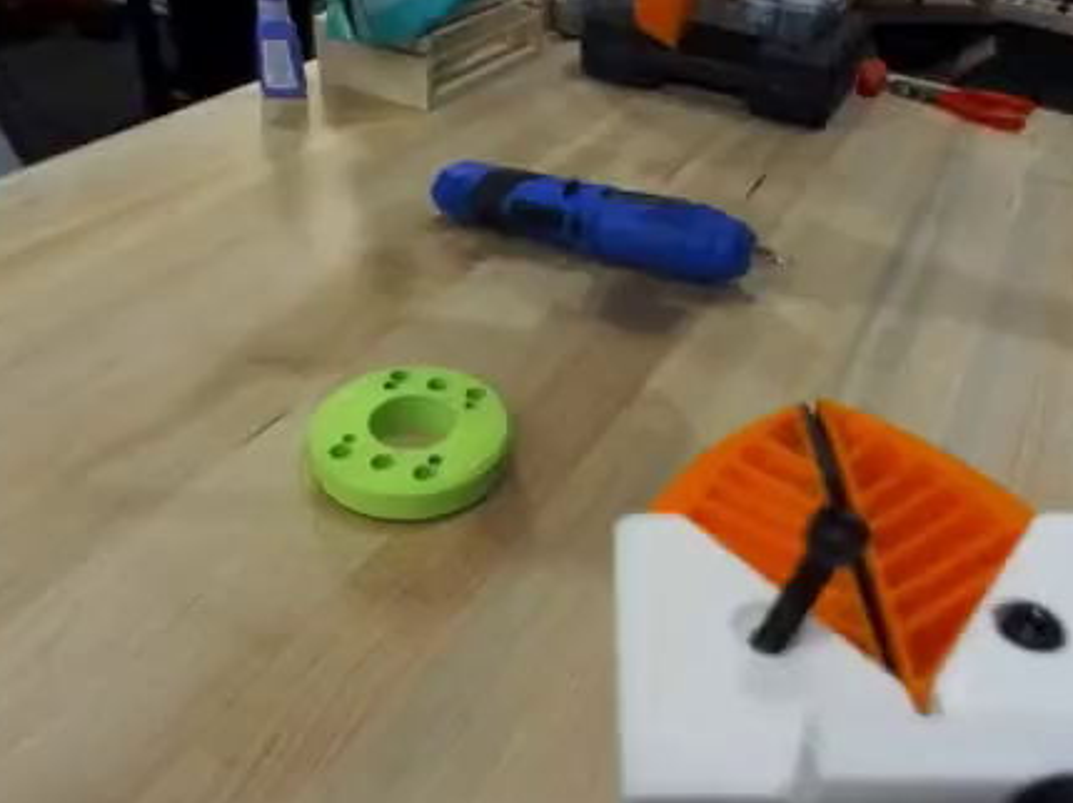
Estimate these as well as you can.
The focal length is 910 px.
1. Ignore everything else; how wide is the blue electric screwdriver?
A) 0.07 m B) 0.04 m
B
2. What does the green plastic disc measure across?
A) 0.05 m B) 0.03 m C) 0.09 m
C
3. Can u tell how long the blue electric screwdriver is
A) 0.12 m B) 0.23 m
B
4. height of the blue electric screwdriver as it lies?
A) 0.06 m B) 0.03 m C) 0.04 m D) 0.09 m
C
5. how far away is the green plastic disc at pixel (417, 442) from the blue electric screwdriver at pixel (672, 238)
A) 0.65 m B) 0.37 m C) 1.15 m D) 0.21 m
D
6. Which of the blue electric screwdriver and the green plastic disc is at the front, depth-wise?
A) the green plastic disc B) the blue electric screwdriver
A
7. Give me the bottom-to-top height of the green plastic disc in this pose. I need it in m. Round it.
0.02 m
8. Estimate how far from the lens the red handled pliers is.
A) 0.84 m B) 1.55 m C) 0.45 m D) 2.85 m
A
